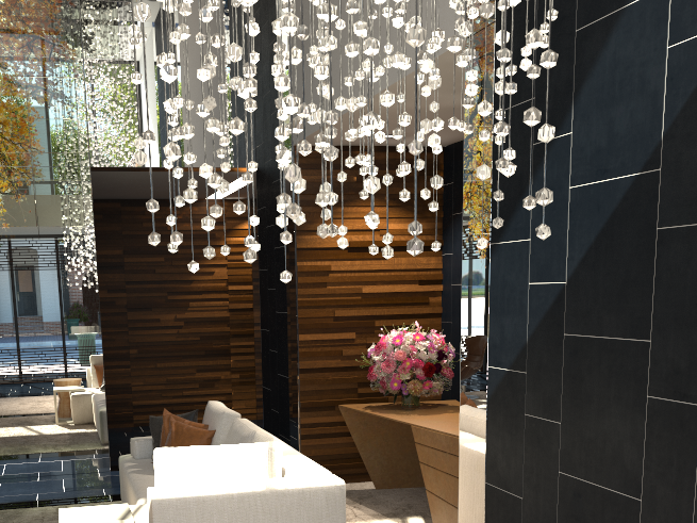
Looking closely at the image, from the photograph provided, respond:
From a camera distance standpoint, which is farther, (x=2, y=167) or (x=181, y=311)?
(x=181, y=311)

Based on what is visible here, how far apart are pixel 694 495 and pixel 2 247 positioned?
6.87 m

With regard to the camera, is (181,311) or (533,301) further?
(181,311)

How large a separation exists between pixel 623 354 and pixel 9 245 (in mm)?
6398

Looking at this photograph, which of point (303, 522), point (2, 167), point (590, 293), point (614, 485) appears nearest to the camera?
point (614, 485)

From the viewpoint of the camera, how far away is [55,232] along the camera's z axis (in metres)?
8.46

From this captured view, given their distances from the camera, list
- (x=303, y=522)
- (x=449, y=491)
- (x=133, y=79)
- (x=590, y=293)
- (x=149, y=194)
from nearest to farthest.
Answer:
(x=133, y=79) → (x=590, y=293) → (x=303, y=522) → (x=449, y=491) → (x=149, y=194)

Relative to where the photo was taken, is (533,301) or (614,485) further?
(533,301)

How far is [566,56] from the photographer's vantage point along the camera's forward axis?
3844 mm

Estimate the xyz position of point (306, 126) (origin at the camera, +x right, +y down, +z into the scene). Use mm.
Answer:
(-322, -979, 7346)

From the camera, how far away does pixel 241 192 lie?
11214 millimetres

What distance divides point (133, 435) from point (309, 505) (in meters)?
6.61

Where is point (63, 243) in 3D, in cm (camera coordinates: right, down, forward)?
(-259, -17, 847)

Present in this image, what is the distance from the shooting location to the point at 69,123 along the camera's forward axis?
25.1 feet

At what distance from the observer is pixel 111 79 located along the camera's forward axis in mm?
8675

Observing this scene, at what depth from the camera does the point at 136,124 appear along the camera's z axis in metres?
8.73

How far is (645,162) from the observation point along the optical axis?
10.9ft

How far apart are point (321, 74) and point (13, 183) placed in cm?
529

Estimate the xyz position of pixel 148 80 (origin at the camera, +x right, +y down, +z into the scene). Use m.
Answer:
(-1.81, -1.58, 8.78)

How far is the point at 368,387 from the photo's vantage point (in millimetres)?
7880

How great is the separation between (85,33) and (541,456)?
632 cm

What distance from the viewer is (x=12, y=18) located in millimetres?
7554

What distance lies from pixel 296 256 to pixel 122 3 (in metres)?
2.86
